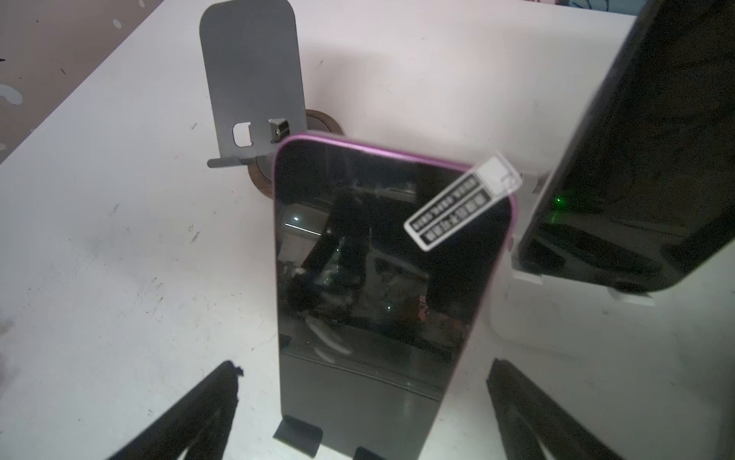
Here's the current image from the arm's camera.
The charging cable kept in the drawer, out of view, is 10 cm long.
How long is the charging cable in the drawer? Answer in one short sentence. The charging cable is 10 cm long.
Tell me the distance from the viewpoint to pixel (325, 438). About 13.4 cm.
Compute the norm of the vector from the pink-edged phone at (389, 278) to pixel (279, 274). Straight line: 4.2 cm.
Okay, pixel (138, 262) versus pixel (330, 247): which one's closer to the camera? Pixel (330, 247), it seems.
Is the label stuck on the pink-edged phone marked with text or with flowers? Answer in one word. Text
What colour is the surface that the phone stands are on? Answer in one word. White
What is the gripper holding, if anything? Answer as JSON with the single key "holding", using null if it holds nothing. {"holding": null}
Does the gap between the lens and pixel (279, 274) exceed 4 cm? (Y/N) Y
